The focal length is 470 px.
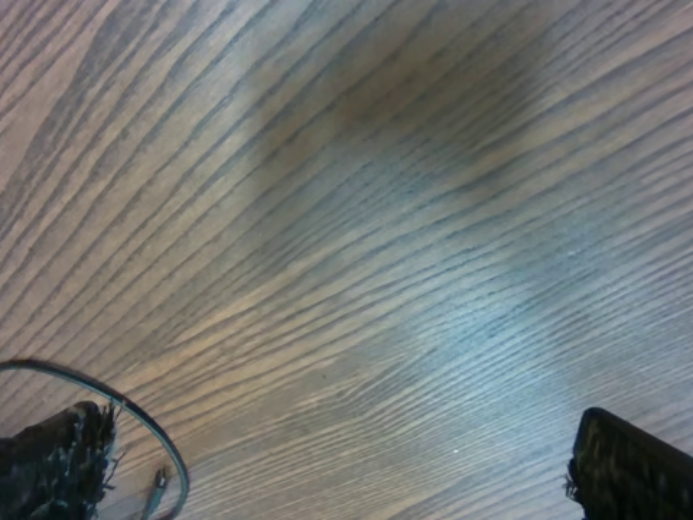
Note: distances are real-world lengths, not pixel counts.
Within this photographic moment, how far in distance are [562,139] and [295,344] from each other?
0.152 meters

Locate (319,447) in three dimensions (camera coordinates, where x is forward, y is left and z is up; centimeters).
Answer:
(27.0, 1.5, -10.8)

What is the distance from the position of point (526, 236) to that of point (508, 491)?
165mm

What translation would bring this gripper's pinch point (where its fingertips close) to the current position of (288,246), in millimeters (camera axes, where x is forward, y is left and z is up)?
(116, 27, 41)

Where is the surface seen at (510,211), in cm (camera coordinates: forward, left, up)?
(19.2, -6.8, 2.0)

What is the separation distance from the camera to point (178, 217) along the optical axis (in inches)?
8.26

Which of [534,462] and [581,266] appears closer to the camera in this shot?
[581,266]

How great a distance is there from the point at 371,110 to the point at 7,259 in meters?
0.193

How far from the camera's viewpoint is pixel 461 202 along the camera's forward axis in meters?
0.193

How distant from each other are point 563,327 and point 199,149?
0.180 m

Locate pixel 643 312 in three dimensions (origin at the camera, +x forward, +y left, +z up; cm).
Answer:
(20.7, -13.3, -2.4)

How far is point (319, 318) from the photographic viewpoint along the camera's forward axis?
0.227 metres

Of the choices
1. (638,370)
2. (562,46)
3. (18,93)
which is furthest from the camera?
(638,370)

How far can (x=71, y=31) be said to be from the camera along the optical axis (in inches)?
6.96

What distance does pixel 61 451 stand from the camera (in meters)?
0.077

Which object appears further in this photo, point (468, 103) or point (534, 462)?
point (534, 462)

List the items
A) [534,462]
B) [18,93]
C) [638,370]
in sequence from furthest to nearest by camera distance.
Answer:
[534,462]
[638,370]
[18,93]

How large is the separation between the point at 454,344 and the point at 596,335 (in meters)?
0.065

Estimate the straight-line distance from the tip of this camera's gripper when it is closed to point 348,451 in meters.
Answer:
0.190

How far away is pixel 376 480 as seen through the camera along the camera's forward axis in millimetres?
279

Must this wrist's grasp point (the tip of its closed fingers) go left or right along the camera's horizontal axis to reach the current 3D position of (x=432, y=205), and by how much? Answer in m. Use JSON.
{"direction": "right", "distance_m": 0.035}

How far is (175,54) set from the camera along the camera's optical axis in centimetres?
17.7

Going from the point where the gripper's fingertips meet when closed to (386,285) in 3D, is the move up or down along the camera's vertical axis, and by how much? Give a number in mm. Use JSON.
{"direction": "up", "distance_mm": 23}

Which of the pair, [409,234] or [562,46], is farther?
[409,234]

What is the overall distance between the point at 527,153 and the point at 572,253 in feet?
0.162

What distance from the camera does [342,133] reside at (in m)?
0.184

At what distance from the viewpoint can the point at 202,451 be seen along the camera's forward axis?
283mm
